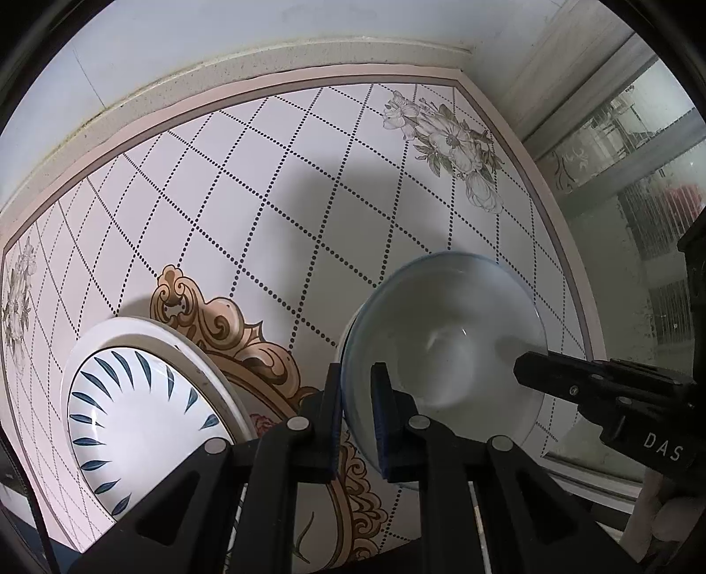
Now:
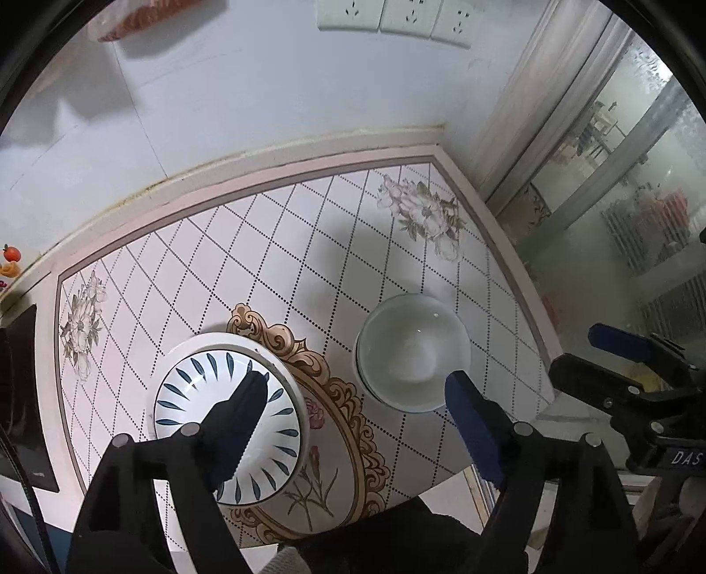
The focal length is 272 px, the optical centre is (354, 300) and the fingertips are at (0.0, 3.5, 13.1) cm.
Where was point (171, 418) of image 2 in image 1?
[91, 437]
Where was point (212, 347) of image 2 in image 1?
[118, 342]
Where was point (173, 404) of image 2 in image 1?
[89, 417]
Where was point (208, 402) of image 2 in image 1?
[129, 417]
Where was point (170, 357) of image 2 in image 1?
[78, 351]
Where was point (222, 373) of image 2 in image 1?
[139, 382]
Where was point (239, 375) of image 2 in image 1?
[159, 385]
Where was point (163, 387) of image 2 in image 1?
[73, 397]
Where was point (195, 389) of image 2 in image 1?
[111, 399]
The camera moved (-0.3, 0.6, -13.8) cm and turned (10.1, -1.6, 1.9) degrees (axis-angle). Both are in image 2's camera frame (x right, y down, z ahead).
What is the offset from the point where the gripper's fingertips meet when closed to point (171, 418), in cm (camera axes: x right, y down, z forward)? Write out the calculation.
In image 1: (91, 437)
Lens distortion: too large to triangulate
Depth ≈ 24.5 cm
Right of the camera ≈ -21.7 cm
Down from the camera ≈ 14.0 cm
From the fingertips = (right, down, depth) - fingertips = (-21.7, 14.0, 24.5) - (0.0, 3.5, 13.1) = (-21.7, 10.5, 11.4) cm
Between the fingers? no
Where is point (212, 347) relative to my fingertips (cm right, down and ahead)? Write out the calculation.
In image 1: (118, 342)
Lens distortion: too large to triangulate
Depth ≈ 27.3 cm
Right of the camera ≈ -16.1 cm
Down from the camera ≈ 5.3 cm
From the fingertips = (right, down, depth) - fingertips = (-16.1, 5.3, 27.3) - (0.0, 3.5, 13.1) = (-16.1, 1.8, 14.2) cm
Between the fingers? no
